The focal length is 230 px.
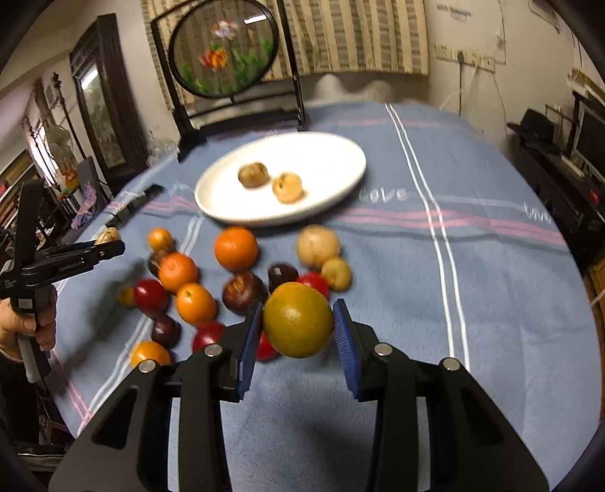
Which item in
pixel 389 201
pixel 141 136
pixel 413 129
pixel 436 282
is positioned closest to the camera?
pixel 436 282

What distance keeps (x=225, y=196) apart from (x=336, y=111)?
428 mm

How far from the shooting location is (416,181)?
283 millimetres

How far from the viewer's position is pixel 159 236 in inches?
10.55

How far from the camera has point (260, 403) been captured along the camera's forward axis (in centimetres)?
14.2

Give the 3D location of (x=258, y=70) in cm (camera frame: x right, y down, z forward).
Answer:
(-9.5, -41.5, 42.5)

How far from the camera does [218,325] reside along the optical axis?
0.167 metres

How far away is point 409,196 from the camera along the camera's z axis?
0.862 feet

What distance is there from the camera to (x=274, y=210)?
293mm

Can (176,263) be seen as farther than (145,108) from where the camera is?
No

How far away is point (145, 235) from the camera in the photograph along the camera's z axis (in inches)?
12.78

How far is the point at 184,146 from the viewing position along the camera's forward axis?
551 millimetres

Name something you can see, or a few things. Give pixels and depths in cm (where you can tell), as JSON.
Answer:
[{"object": "white oval plate", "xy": [324, 151], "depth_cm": 37.2}, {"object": "round painted screen", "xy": [223, 49]}]

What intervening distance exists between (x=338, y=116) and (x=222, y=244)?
1.567ft

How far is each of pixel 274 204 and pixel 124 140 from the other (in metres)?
1.577

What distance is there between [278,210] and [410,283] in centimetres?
17.9

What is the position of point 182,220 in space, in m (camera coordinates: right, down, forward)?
(-0.176, -0.041, 0.317)

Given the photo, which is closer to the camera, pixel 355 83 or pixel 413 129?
pixel 413 129
